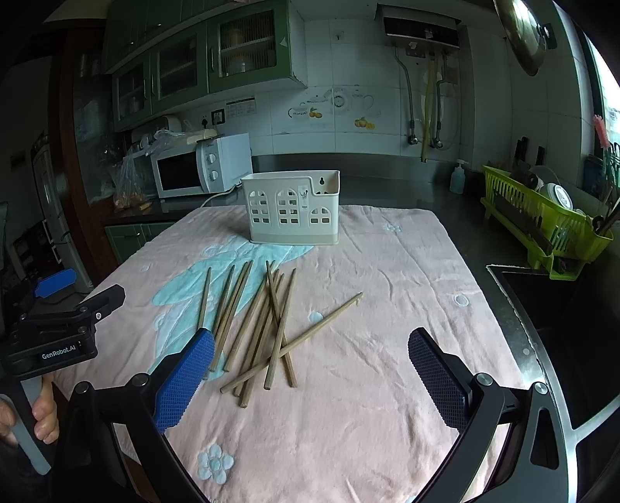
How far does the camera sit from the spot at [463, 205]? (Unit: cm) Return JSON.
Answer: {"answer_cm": 77.4}
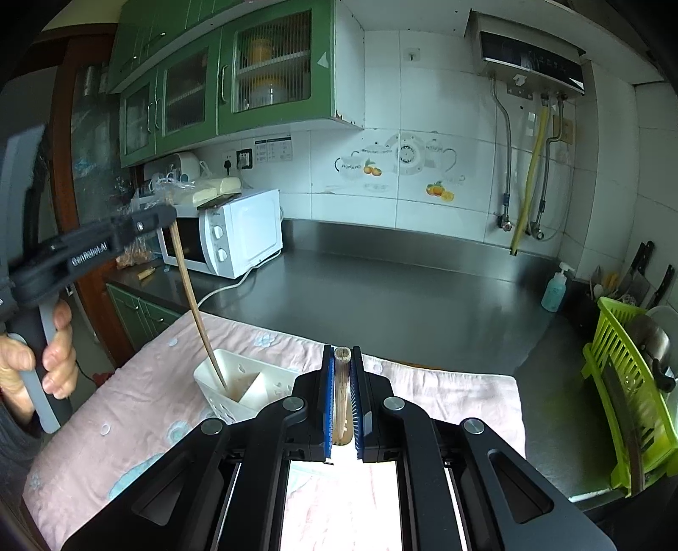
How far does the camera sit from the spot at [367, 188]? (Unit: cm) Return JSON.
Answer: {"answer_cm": 89.2}
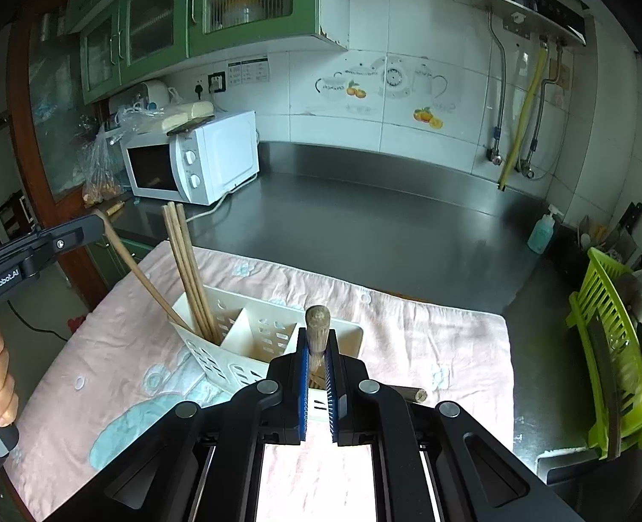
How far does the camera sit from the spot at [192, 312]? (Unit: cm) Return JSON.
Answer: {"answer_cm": 27.2}
